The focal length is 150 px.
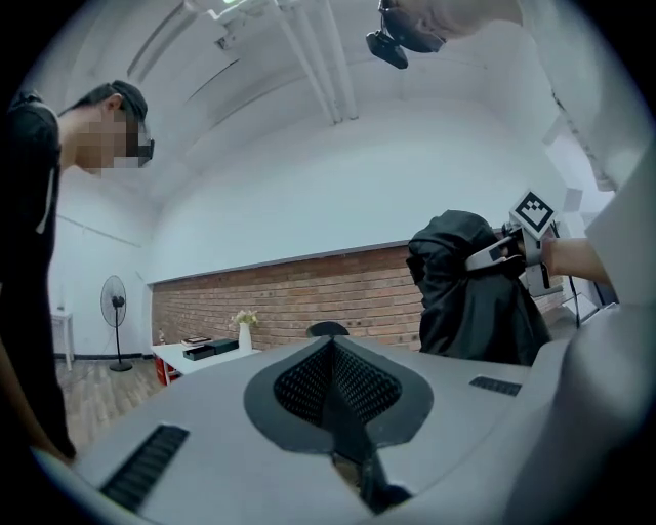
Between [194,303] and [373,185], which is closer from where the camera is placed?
[373,185]

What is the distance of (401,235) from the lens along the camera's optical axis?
89.7 cm

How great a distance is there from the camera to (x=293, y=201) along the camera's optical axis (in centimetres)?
117.4

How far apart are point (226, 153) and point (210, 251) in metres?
1.52

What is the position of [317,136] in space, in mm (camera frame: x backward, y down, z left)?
(-1300, -1254, 124)

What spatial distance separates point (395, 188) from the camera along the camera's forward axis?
97.2 cm

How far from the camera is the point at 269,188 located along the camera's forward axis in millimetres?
1294

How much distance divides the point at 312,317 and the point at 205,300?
128.7 centimetres

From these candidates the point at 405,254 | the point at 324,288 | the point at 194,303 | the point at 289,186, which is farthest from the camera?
the point at 194,303

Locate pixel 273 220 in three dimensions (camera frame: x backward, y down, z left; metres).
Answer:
(-1.187, -0.332, 0.456)

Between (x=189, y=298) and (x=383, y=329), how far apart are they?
85.65 inches

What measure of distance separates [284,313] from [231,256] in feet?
2.30

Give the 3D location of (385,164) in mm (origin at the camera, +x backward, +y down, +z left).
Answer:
(-1030, -745, -429)

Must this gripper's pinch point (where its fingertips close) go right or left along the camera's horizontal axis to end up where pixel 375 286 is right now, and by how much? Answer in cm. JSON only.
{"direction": "right", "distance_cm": 28.5}

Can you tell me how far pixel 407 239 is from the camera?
882mm

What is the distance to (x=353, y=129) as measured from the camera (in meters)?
1.20

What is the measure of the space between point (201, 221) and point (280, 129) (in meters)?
1.49

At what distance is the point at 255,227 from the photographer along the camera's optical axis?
1228 mm

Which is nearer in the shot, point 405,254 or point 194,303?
point 405,254

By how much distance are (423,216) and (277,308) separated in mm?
1215

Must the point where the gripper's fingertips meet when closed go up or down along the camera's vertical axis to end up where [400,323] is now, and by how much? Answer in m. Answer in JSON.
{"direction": "down", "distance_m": 0.323}

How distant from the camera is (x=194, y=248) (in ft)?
4.81

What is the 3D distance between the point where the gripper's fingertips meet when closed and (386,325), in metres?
0.91

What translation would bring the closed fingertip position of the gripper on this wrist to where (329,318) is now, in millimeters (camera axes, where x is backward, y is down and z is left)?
(-887, 323, 9)

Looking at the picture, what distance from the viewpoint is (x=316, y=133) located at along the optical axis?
1317mm

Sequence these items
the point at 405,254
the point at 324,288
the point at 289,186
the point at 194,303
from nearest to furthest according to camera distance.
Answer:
the point at 405,254 → the point at 324,288 → the point at 289,186 → the point at 194,303

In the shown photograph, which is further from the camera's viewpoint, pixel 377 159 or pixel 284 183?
pixel 284 183
